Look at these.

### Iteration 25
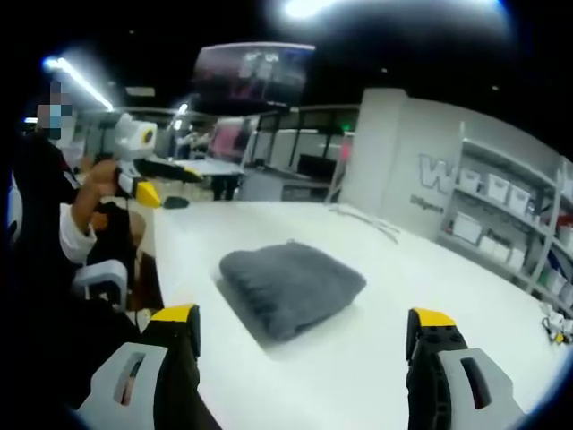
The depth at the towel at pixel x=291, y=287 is 24 centimetres.
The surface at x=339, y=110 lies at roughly 346 centimetres from the camera.

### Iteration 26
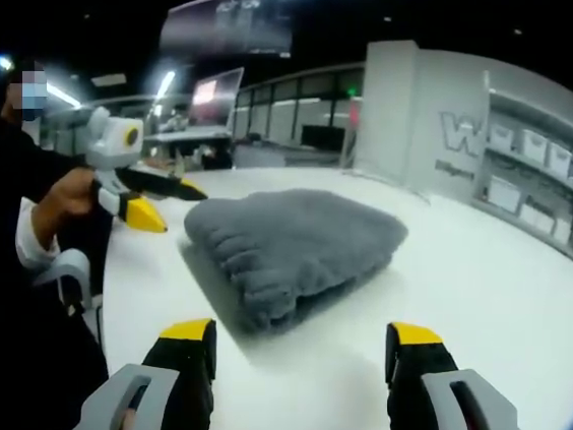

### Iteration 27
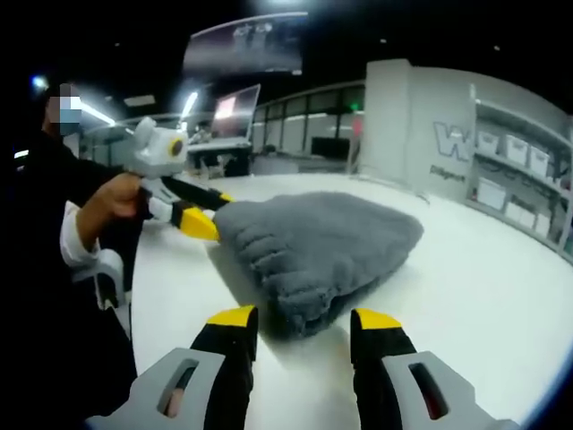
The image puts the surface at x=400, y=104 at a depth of 200 centimetres.
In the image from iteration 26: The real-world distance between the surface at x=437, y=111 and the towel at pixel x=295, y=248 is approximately 293 centimetres.
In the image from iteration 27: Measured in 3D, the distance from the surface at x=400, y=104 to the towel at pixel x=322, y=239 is 287 centimetres.
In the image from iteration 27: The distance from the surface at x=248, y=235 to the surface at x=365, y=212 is 13 centimetres.
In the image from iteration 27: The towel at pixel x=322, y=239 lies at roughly 14 centimetres from the camera.
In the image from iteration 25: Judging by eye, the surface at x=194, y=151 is 387 centimetres from the camera.
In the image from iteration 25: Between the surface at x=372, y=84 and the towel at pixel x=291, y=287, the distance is 342 centimetres.
